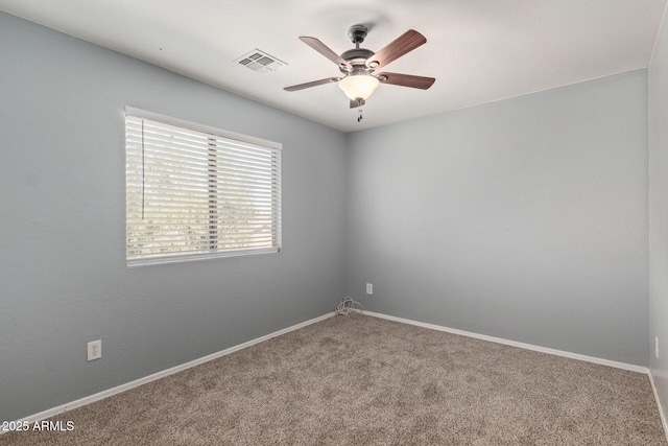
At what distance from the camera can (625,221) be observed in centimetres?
267

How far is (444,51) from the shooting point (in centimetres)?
233

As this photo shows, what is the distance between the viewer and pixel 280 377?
8.29 feet

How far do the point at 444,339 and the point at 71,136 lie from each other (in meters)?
3.55

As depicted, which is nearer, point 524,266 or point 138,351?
point 138,351

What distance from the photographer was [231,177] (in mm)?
3094

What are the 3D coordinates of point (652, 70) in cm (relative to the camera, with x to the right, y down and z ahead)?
(229, -109, 234)

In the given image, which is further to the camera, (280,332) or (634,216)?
(280,332)

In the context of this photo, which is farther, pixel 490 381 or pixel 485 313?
pixel 485 313

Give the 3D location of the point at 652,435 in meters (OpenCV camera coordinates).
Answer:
(1.79, 1.19, 1.83)

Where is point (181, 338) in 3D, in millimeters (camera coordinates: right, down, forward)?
(-1257, 952, 2682)

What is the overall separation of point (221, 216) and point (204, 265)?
477 millimetres

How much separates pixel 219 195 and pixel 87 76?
125 centimetres

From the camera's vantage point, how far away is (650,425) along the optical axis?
1.92m

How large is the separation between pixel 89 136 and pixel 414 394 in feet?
9.31

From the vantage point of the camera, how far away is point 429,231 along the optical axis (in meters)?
3.77

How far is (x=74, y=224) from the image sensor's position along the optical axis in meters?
2.13

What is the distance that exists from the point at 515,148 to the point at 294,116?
91.8 inches

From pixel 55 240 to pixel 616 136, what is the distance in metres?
4.22

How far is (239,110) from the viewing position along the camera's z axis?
3135 millimetres

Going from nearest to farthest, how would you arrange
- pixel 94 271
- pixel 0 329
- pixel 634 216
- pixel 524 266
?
pixel 0 329
pixel 94 271
pixel 634 216
pixel 524 266

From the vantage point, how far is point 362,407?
2.10 m

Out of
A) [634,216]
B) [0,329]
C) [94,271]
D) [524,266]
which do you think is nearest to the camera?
[0,329]
